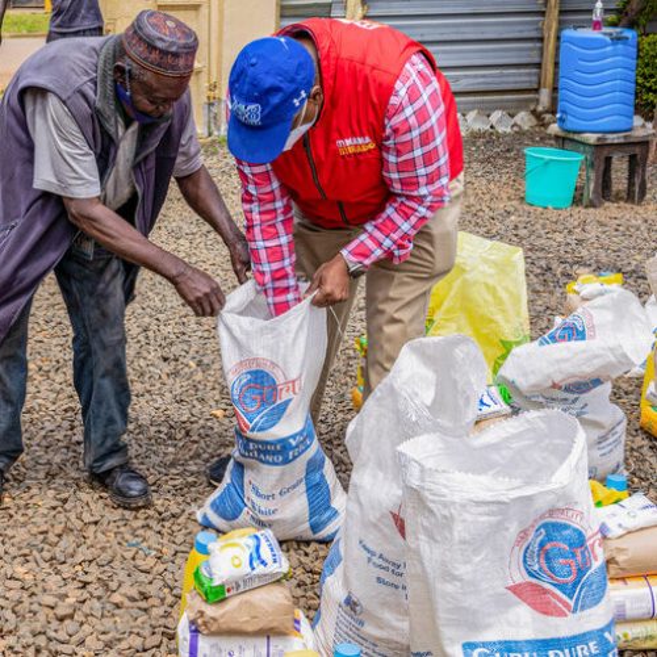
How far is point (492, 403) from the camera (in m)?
3.72
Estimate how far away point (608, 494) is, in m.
3.44
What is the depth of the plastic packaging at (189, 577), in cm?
301.9
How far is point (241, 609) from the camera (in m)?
2.81
